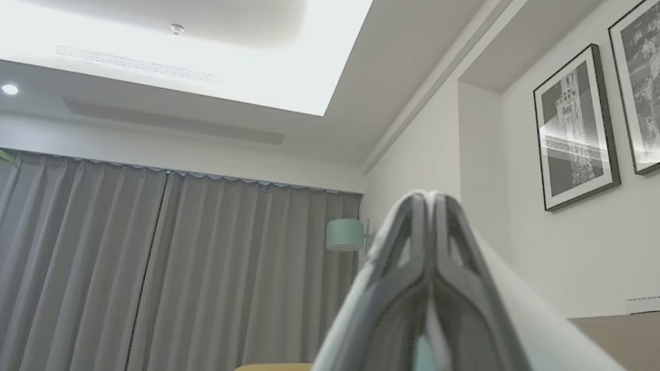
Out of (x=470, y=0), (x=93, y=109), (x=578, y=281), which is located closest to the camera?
(x=578, y=281)

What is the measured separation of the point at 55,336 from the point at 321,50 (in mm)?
2557

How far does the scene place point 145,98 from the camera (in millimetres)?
3364

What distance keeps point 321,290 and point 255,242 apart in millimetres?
659

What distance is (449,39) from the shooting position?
2.34m

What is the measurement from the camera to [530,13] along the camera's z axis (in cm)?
177.5

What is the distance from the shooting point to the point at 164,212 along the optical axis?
3.69m

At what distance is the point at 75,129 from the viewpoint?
3716mm

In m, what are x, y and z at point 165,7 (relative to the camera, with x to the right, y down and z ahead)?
(-0.888, -0.982, 2.639)

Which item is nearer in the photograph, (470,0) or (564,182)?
(564,182)

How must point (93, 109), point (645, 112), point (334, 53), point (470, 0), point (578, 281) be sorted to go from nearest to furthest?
1. point (645, 112)
2. point (578, 281)
3. point (470, 0)
4. point (334, 53)
5. point (93, 109)

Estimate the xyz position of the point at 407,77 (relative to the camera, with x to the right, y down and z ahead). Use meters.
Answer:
(0.481, -0.679, 2.732)

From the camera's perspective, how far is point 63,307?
3.36m

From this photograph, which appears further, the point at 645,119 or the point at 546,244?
the point at 546,244

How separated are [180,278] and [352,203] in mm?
1462

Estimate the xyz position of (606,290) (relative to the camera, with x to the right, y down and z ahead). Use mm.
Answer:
(981, 384, 1427)

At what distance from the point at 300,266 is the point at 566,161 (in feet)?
8.31

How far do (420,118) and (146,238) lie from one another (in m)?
2.21

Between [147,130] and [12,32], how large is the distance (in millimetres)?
1073

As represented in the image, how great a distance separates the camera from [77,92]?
3355 mm

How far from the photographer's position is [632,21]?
1424 mm

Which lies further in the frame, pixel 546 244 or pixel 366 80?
pixel 366 80

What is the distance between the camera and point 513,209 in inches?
81.51
